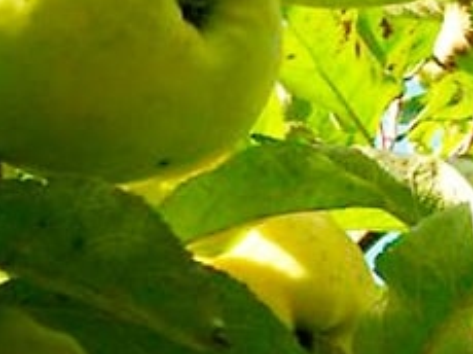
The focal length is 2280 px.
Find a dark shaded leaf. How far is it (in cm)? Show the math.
Pixel: (309, 186)
Edges: (161, 202), (461, 178)
Size in pixels = √((461 − 161)² + (202 − 178)²) = 301 px
Real size ≈ 6.4 cm
Distance = focal length × real size / size in pixels = 2280 × 6.4 / 301 = 48.5 cm
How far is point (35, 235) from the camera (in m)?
0.406
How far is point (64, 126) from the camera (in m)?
0.429
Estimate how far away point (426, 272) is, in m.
0.465
